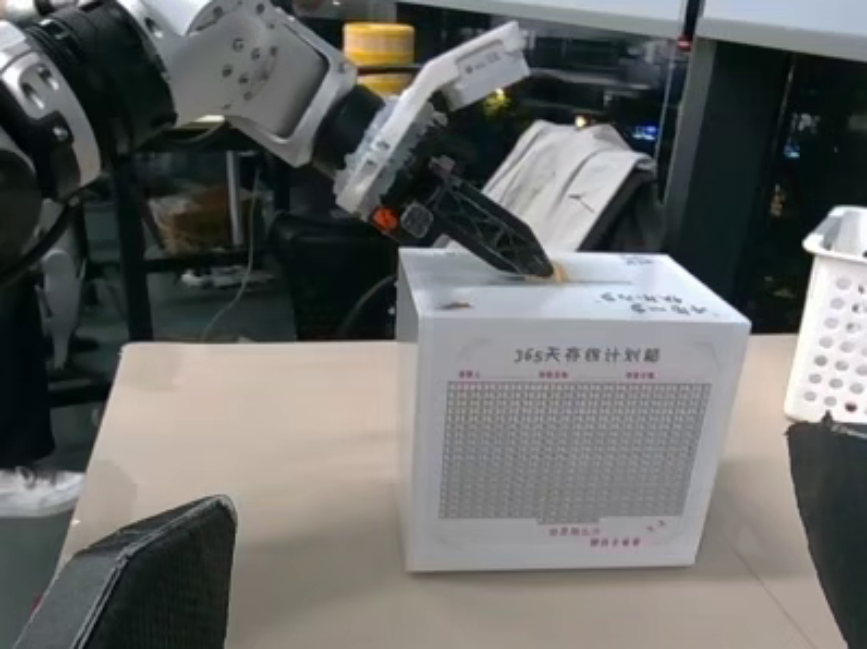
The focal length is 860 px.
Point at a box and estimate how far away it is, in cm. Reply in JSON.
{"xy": [567, 406], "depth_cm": 41.8}
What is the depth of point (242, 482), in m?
0.519
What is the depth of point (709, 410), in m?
0.416
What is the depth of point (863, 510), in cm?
8.4
